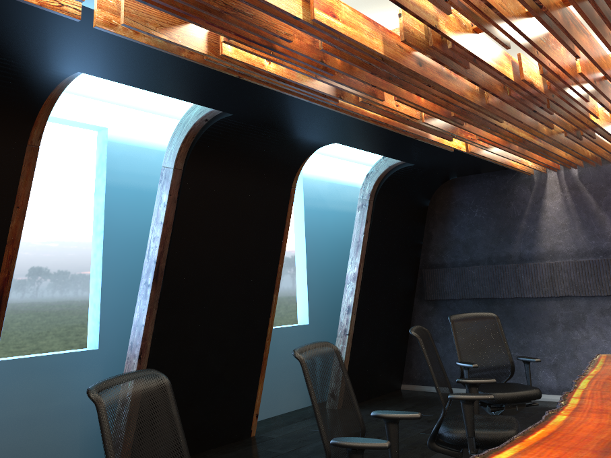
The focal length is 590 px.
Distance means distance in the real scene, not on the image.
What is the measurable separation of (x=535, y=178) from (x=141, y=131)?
210 inches

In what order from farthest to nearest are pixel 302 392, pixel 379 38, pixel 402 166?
pixel 302 392, pixel 402 166, pixel 379 38

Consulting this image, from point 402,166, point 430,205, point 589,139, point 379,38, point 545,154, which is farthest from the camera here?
point 430,205

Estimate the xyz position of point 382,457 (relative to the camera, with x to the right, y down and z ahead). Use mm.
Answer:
(711, 2068, 5833)

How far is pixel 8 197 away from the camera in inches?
168

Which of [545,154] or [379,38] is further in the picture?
[545,154]

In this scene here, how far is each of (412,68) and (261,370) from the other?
4102 millimetres

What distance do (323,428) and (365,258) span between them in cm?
498

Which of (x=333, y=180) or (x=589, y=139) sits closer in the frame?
(x=589, y=139)

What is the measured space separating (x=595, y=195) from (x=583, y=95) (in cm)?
358

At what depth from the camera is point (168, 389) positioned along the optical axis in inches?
108

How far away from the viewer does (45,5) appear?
2756 mm

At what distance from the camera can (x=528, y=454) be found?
266cm

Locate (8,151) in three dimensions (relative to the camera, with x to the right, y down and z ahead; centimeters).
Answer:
(-212, -55, 419)

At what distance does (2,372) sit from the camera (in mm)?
5279

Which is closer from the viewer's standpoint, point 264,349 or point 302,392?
point 264,349

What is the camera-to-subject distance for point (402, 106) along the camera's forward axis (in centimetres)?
484

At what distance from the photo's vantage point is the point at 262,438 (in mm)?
6793

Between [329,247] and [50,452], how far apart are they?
15.5 ft

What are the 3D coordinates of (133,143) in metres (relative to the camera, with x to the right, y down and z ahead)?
(-1.90, -0.94, 6.45)

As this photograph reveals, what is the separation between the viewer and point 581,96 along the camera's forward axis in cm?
458

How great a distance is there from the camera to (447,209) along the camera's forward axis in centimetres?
901

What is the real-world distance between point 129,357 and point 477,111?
376 centimetres
